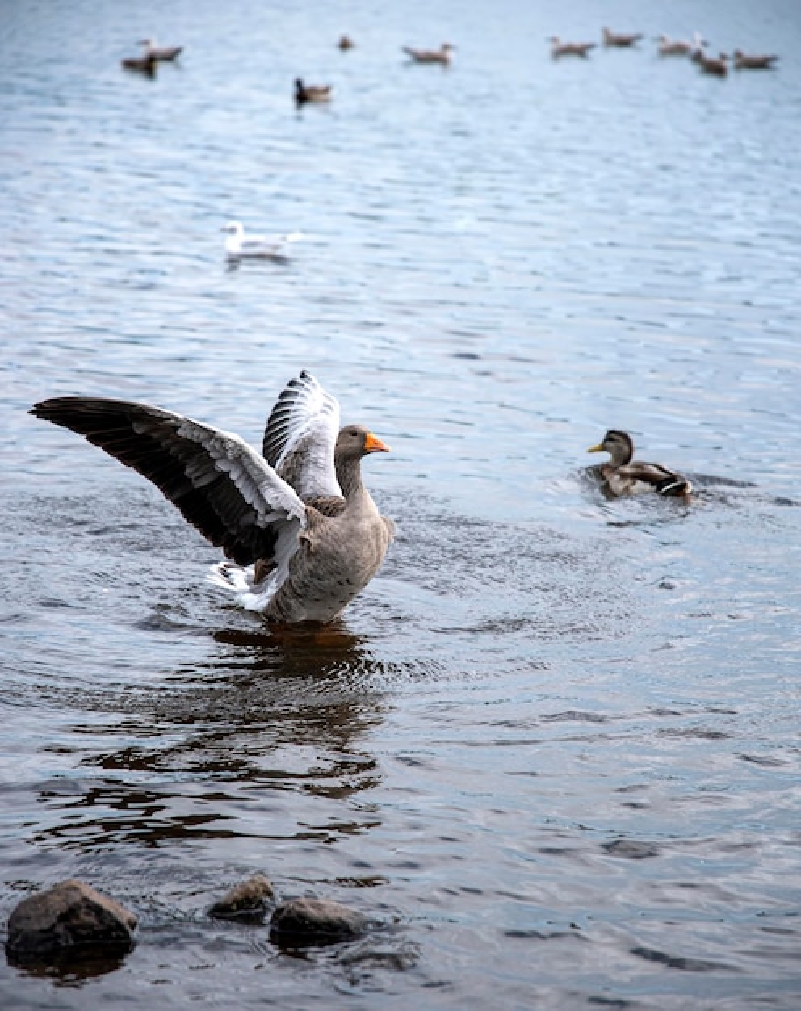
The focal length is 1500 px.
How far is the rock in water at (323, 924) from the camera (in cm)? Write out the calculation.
Opposite edges: (269, 921), (365, 921)
Real size ≈ 37.2 cm
Size in the image = 365 − 269 = 96 px
Distance from the camera = focal length × real size ÷ size in the image = 1500 × 37.2 ÷ 96 = 581.3 cm
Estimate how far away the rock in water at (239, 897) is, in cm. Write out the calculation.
Opposite edges: (214, 918), (263, 875)
Real size ≈ 25.6 cm
Size in the image = √((263 − 214)² + (918 − 875)²) = 65 px
Distance from the camera = focal length × real size ÷ size in the image = 1500 × 25.6 ÷ 65 = 590.8 cm
